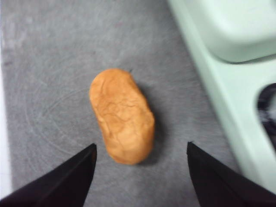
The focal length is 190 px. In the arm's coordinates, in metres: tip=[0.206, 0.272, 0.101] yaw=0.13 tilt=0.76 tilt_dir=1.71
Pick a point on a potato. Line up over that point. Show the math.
Potato: pixel (121, 115)
Spot straight below the gripper: (142, 157)
Offset right in the image ≈ -0.018 m
Offset up in the image ≈ 0.033 m
Image right, in the arm's axes = (cos(yaw), sin(yaw)) = (cos(0.13), sin(0.13)) = (0.992, 0.130)
Image up, in the arm's axes = (-sin(yaw), cos(yaw)) = (-0.130, 0.992)
Move = offset right × image right + offset up × image up = -0.018 × (0.992, 0.130) + 0.033 × (-0.130, 0.992) = (-0.022, 0.030) m
Target = tip + move = (0.206, 0.272) + (-0.022, 0.030) = (0.184, 0.302) m
Length of the move = √((-0.022)² + 0.030²) = 0.037 m
Lined up to begin with (within 0.02 m)? 0.037 ≥ 0.02, so no
